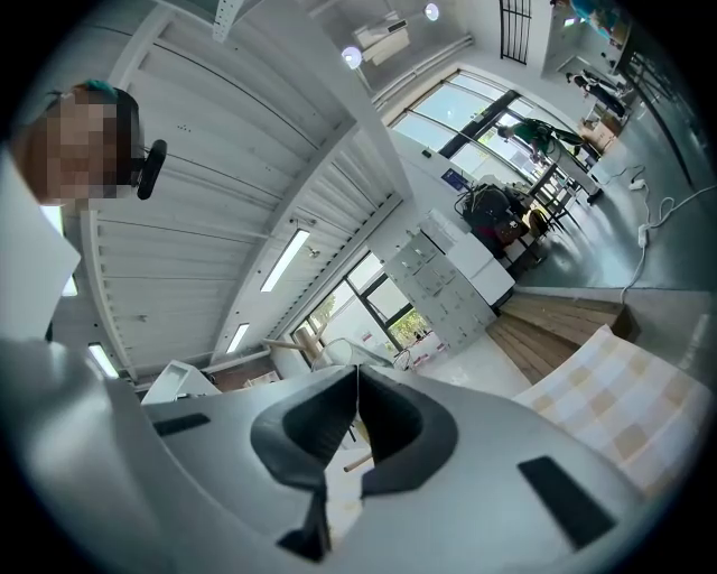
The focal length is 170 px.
### Could you work out the distance between the point at (264,204) and the point at (435,140) (metres)? Use a full sentence.
The real-world distance between the point at (264,204) and the point at (435,140) is approximately 4.0 metres.

### Which is nearest the camera out of the point at (205,233) and the point at (239,274)? Use a full sentence.
Between the point at (239,274) and the point at (205,233), the nearer to the camera turns out to be the point at (205,233).

### What is the distance between the camera and the point at (435,140) (metres)? Use a full sentence.
The point at (435,140) sits 3.0 metres from the camera.

### What distance separates the point at (344,317) from the camera (metres)? Use a full sentence.
From the viewpoint of this photo, the point at (344,317) is 4.1 metres away.

### what is distance of the point at (255,355) to the camera
Use metres. Use a full sentence.
The depth at the point at (255,355) is 4.3 metres.

### From the camera, how far is the point at (213,181) (metres)? Use a full sentence.
Measured from the camera, the point at (213,181) is 1.2 metres away.

